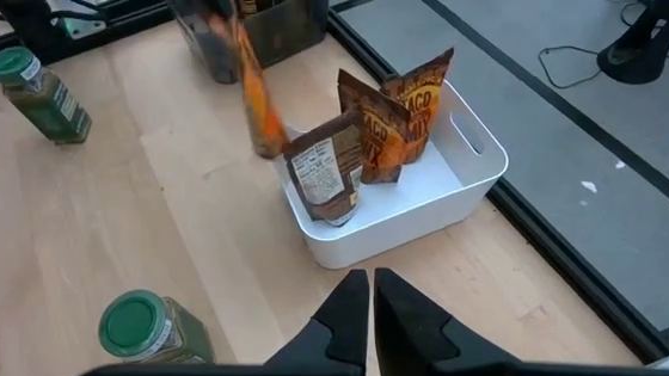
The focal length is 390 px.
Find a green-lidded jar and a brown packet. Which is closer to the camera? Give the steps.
Green-lidded jar: pixel (36, 91), depth ≈ 41.0 cm
Brown packet: pixel (384, 113), depth ≈ 35.0 cm
Comparison: 35.0 < 41.0
Closer to the camera: brown packet
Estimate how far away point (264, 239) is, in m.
0.40
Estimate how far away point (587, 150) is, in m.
1.50
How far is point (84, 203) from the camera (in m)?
0.43
